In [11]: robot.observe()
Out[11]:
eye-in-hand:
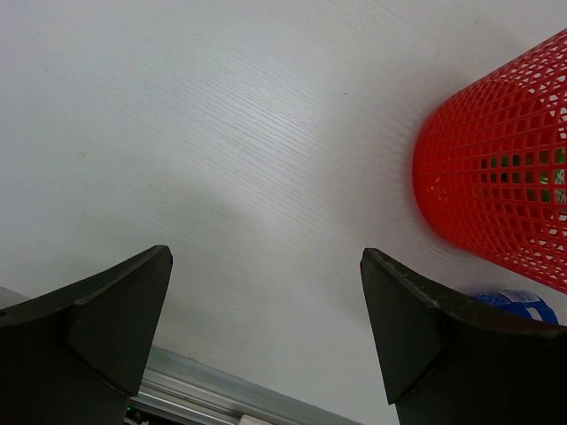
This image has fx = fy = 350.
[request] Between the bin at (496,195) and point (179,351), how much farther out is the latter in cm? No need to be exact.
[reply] 8 cm
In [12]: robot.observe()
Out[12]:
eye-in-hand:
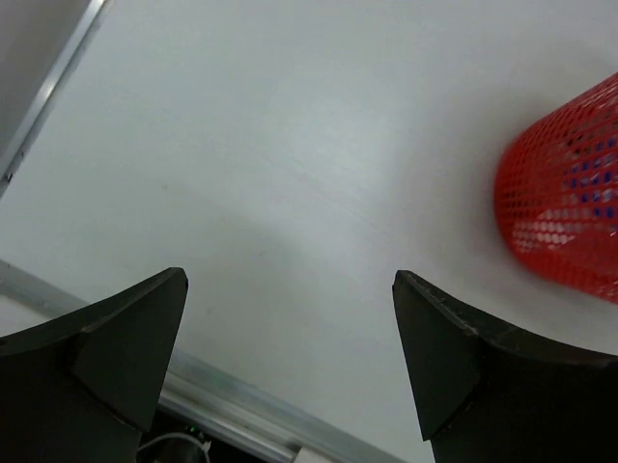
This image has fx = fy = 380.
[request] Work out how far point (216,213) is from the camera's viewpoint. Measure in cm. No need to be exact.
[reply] 35 cm
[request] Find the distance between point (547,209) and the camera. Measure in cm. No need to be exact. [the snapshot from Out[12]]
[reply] 29 cm
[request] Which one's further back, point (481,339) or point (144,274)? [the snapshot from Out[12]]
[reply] point (144,274)
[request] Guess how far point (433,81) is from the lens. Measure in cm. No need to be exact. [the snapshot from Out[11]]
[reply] 35 cm
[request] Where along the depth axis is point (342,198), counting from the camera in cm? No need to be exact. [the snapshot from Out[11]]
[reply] 34 cm
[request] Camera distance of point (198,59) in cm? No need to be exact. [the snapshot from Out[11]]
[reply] 30 cm
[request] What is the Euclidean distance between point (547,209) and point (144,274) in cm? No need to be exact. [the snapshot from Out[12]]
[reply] 34 cm
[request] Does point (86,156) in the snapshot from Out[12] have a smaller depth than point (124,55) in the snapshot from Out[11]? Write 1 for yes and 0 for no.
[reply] 0
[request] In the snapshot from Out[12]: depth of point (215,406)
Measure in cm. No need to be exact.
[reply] 36 cm
